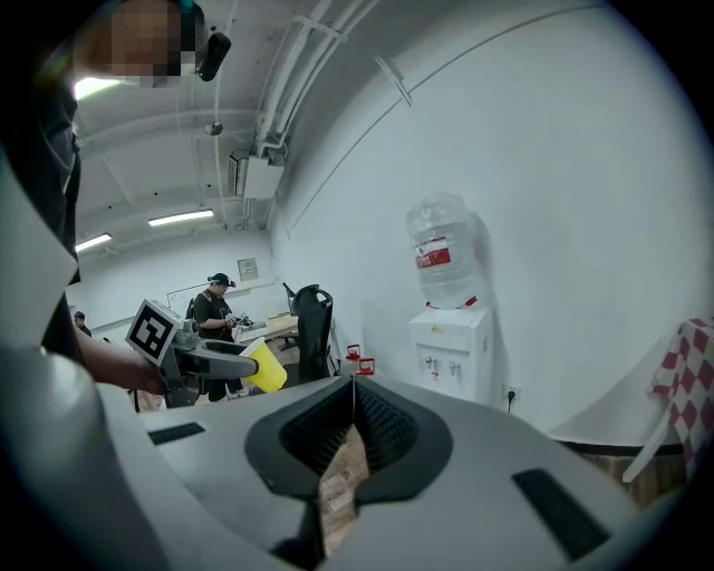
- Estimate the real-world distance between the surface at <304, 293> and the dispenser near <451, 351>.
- 76.3 centimetres
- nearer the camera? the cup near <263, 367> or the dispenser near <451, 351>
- the cup
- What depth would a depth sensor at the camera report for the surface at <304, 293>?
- 90.7 centimetres
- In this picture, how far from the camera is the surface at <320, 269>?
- 185.9 centimetres
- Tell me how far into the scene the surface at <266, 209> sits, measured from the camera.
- 303.0 centimetres
